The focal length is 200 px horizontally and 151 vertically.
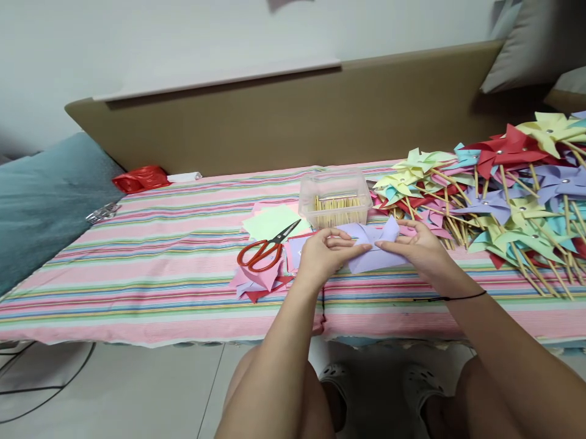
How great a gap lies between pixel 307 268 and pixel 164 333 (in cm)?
38.7

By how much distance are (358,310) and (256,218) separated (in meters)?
0.392

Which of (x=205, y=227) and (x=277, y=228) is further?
(x=205, y=227)

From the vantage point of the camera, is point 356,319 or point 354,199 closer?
point 356,319

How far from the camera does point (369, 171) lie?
0.598 meters

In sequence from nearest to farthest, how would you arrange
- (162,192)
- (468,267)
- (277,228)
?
(468,267)
(277,228)
(162,192)

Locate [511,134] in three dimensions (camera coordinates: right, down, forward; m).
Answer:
(0.385, -0.200, 0.297)

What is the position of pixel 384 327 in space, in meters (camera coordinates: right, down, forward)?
(0.157, 0.245, 0.313)

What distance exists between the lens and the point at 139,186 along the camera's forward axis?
0.909 m

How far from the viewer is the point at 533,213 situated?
0.986ft

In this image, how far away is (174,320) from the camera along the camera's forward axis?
419 mm

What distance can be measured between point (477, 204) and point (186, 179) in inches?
38.88

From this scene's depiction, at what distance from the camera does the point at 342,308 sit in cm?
35.1

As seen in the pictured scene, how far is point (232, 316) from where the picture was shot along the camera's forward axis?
0.392 meters

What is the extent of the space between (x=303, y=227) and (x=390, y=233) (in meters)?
0.267

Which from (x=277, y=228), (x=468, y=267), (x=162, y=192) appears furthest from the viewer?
(x=162, y=192)

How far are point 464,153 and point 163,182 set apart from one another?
3.390 feet

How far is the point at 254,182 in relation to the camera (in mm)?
757

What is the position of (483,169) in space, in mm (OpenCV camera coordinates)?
(362, -128, 325)

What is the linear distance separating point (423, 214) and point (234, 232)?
47.8 cm

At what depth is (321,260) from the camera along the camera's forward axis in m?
0.245

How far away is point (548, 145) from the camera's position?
10.59 inches
